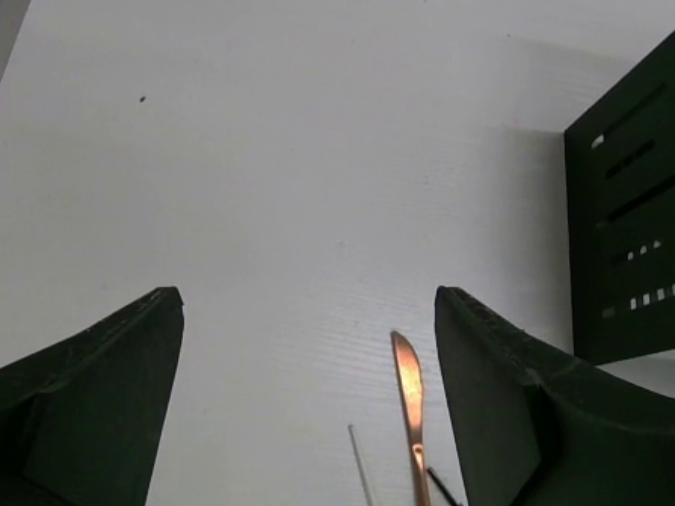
The camera sees pixel <233, 388> at a depth of 36cm.
The camera sees pixel <97, 53> at a depth of 41cm.
The camera sees pixel <263, 361> at a depth of 37cm.
The camera sees pixel <82, 355> at a depth of 10cm.
The camera sees pixel <363, 40> at a depth of 46cm.
The camera sees pixel <651, 156> at a depth of 36cm.
The depth at pixel <41, 431> is 8cm.
